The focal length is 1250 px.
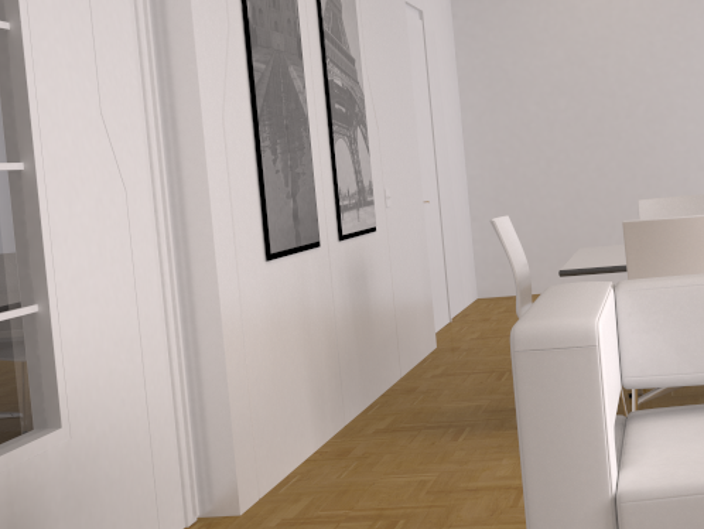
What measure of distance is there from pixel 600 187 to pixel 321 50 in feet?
17.6

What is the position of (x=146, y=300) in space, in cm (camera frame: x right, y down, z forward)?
(-70, 12, 439)

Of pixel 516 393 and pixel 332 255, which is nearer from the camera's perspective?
pixel 516 393

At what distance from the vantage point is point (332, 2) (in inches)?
251

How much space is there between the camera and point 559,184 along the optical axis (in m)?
11.1

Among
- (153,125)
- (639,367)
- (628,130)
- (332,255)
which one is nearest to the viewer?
(639,367)

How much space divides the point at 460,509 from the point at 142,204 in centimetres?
152

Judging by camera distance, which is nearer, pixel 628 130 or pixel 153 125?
pixel 153 125

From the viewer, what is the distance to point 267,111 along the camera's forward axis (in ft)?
17.2

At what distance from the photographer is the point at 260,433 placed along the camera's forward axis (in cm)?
493

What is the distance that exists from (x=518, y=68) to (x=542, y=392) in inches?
349

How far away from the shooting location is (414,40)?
30.4 feet

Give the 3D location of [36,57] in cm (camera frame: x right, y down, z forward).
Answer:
(-92, -61, 376)

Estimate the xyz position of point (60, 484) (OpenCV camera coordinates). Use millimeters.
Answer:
(-829, 627, 3733)

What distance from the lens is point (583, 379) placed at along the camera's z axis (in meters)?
2.48

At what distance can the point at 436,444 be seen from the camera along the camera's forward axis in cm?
546

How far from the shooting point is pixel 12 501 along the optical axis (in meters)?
3.48

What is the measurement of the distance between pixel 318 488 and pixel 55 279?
62.2 inches

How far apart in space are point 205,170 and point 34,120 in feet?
3.06

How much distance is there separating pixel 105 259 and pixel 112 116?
49 centimetres

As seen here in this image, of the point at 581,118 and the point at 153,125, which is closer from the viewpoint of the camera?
the point at 153,125

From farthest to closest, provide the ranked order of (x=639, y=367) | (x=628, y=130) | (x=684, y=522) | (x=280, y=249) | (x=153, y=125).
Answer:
(x=628, y=130) > (x=280, y=249) > (x=153, y=125) > (x=639, y=367) > (x=684, y=522)

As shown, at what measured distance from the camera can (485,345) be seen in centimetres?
829
